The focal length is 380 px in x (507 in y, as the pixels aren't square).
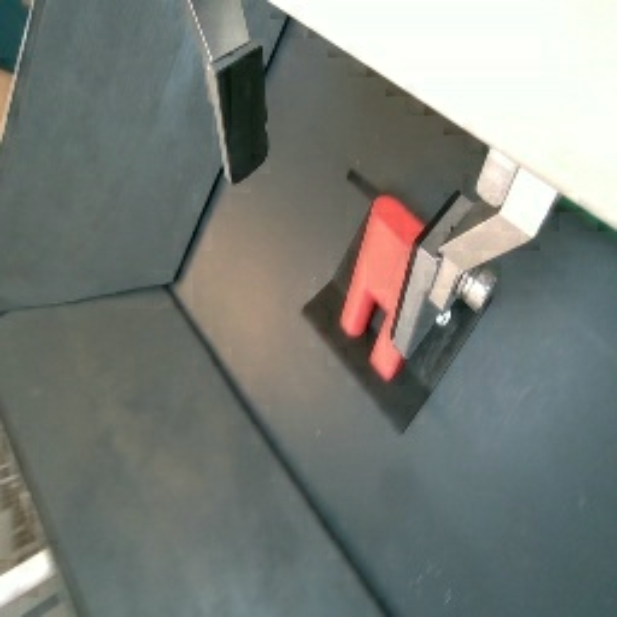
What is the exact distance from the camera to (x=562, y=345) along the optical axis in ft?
0.921

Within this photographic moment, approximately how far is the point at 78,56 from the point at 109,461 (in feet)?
1.026

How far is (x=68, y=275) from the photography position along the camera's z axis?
45.6cm

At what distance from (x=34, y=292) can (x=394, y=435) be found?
1.443 feet

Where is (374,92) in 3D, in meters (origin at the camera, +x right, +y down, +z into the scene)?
(0.068, -0.151, 0.348)

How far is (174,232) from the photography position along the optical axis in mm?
450

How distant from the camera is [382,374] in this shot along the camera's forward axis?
31.9 cm

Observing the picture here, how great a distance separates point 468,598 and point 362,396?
0.504 feet

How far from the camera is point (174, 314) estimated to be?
466mm

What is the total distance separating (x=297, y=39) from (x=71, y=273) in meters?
0.335

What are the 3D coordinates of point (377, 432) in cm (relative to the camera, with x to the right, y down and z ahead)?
(7.1, 8.7, 35.2)

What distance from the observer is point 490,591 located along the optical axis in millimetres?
307

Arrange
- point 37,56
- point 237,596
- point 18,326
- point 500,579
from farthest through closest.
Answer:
point 18,326 → point 37,56 → point 237,596 → point 500,579

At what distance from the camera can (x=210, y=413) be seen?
41.4 cm

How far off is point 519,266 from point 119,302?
438mm

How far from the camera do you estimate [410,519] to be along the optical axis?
1.109 feet

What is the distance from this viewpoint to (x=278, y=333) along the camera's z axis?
1.326 feet

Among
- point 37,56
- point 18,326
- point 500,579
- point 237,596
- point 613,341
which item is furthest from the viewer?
point 18,326

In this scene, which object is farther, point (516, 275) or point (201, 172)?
point (201, 172)

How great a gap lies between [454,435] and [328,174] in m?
0.214

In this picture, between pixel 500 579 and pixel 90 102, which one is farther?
pixel 90 102

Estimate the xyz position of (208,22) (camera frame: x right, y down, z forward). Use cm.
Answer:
(-3.3, -7.6, 13.2)

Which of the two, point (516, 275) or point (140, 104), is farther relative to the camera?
point (140, 104)
